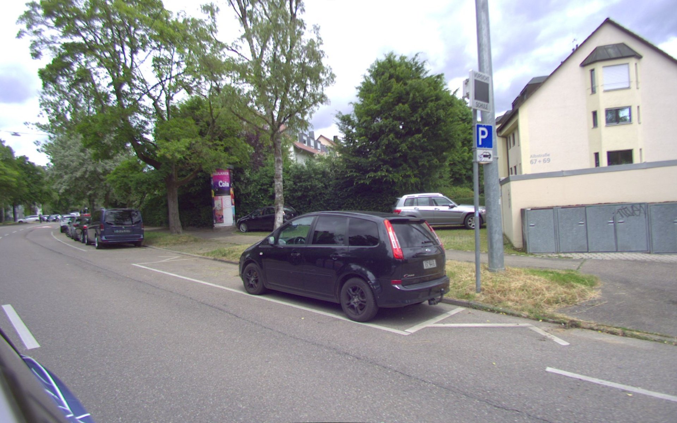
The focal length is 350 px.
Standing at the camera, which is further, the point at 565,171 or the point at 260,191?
the point at 260,191

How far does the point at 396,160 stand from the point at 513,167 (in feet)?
42.1

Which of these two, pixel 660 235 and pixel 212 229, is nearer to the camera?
pixel 660 235

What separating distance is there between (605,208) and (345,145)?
16.2m

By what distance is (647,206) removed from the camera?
29.1ft

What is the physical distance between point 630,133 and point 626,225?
1852cm

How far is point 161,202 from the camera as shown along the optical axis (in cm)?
2847

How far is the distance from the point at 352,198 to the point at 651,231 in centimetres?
1679

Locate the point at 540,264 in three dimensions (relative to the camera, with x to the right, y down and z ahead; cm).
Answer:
(494, 127, 840)

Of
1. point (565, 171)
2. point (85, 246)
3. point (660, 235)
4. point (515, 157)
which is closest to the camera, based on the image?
point (660, 235)

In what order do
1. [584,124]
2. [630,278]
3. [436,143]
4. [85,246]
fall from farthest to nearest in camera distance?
[584,124], [436,143], [85,246], [630,278]

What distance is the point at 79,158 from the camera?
93.2 ft

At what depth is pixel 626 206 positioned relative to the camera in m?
8.99

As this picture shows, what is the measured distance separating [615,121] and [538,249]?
1952 cm

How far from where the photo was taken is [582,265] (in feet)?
26.1

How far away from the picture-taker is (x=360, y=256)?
5013 mm

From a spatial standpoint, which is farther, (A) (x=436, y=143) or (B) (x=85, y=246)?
(A) (x=436, y=143)

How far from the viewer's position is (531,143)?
971 inches

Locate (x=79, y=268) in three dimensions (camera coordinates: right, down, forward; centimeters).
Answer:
(-796, 179, 1103)

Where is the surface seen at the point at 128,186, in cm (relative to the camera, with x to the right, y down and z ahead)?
(-1415, -161, 2430)

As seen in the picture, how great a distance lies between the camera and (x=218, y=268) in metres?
10.7

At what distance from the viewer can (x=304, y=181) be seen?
24.0 metres

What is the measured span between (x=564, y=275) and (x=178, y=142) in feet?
49.0
